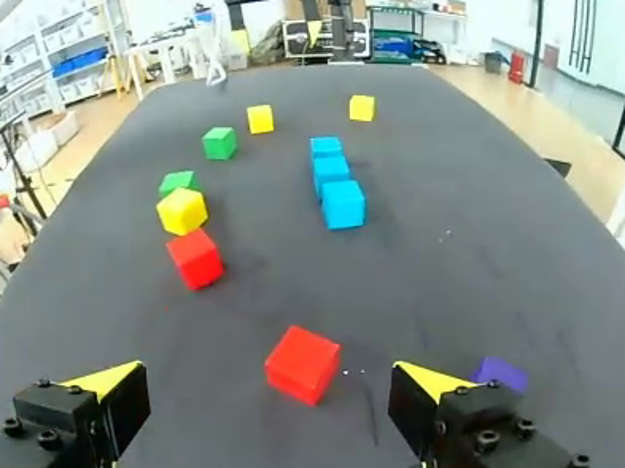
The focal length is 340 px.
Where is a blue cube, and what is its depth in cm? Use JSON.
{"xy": [342, 198], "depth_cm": 27.2}
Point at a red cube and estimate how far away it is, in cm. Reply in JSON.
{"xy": [194, 253], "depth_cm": 23.6}
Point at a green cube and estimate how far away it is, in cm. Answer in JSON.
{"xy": [218, 140], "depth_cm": 38.3}
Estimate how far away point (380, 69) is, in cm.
67.3
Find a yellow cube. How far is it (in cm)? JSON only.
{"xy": [183, 209], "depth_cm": 28.1}
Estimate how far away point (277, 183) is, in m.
0.348
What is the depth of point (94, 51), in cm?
338.1
